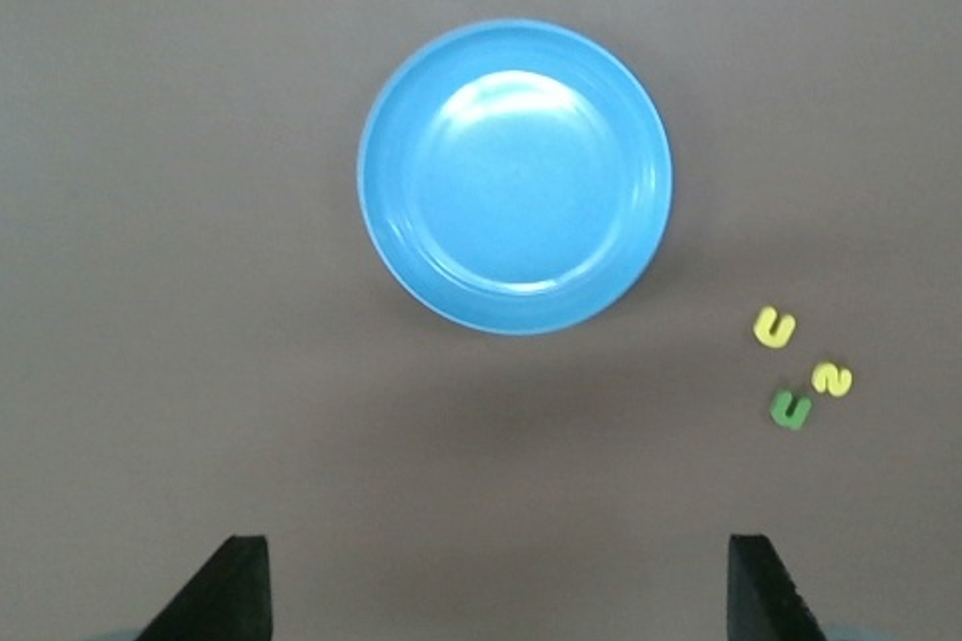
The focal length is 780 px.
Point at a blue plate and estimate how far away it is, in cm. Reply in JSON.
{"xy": [515, 173], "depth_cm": 51.1}
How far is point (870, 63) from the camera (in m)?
0.503
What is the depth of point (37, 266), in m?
0.527
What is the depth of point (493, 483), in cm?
55.4
